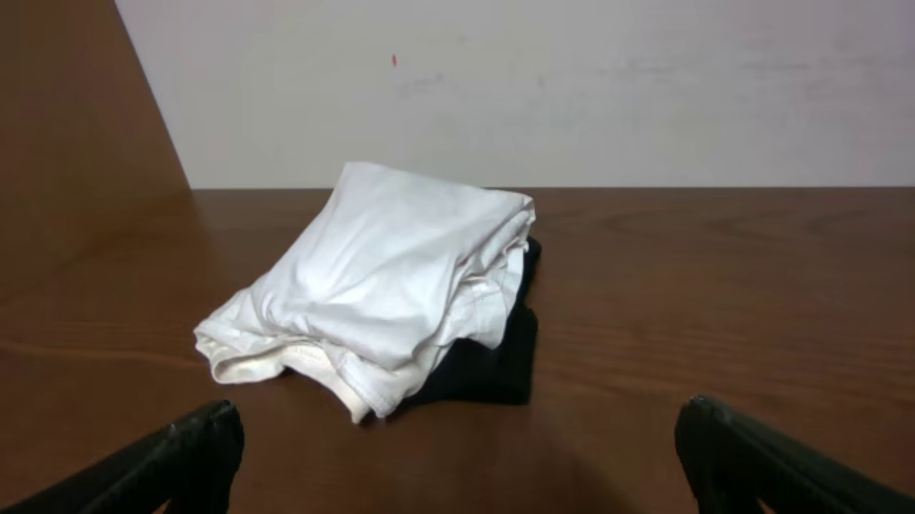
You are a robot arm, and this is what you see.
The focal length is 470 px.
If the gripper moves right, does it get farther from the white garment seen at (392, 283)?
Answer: yes
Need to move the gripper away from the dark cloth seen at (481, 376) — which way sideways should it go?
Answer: left
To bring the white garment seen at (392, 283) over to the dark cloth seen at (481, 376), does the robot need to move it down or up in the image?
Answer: down
